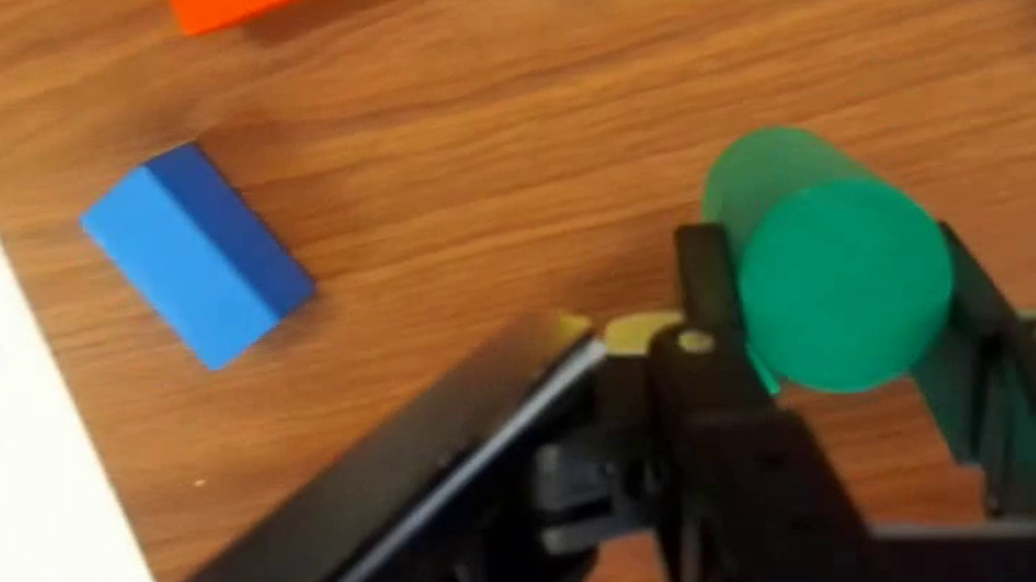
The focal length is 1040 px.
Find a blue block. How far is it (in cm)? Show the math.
Pixel: (195, 252)
Edge pixels: (128, 173), (266, 333)
Span in pixels = sqrt((266 - 128)**2 + (333 - 173)**2) = 211 px
Physical span ~ 5.8 cm
Depth = focal length * physical span / span in pixels = 1040 * 5.8 / 211 = 28.6 cm
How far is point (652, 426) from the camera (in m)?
0.119
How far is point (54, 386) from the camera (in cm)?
116.9
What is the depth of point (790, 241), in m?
0.147
